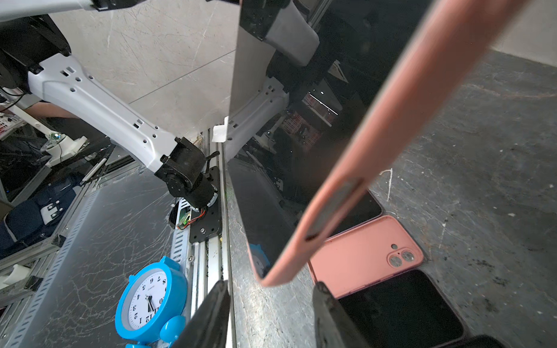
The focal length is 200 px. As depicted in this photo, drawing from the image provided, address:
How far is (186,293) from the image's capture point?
0.343m

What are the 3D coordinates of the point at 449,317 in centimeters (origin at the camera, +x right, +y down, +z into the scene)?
(19.4, 15.3, 23.6)

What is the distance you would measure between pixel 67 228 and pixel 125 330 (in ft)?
1.730

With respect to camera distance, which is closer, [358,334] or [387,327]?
[358,334]

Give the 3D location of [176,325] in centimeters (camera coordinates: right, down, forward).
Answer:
(-15.5, 21.5, 30.1)

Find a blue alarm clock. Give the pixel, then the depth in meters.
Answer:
(149,303), 0.319 meters

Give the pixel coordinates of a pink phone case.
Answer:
(409,109)

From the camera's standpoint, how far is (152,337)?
11.80 inches

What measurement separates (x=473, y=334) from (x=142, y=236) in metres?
0.594

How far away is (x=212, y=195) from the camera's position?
0.456 metres

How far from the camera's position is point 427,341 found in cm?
23.0

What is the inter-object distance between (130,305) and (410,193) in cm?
49.8

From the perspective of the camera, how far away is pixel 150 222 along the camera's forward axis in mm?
498

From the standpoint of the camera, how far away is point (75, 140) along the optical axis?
978mm

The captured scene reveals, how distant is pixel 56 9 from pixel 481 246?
0.551 meters

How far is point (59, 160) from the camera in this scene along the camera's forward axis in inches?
36.88

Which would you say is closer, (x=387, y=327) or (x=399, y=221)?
(x=387, y=327)

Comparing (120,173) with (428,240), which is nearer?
(428,240)

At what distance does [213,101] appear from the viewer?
64.9cm
